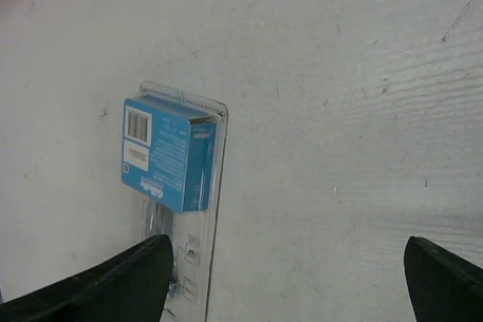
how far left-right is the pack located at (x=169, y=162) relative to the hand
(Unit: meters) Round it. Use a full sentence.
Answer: Seen from the wrist camera, the pack located at (x=169, y=162) is offset from the fingertips by 0.08m to the left.
